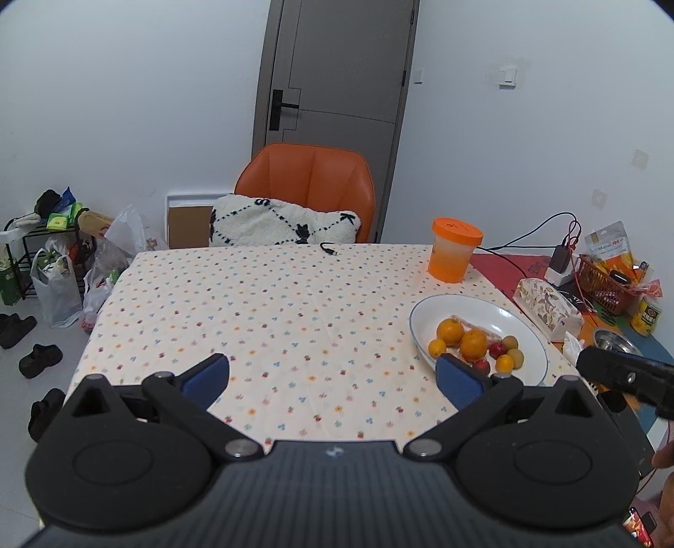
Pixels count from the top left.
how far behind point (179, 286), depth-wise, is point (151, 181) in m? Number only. 1.030
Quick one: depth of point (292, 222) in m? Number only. 0.960
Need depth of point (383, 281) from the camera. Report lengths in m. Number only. 0.559
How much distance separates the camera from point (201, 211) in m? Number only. 1.575
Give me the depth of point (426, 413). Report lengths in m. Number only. 0.311
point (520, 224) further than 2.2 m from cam No.
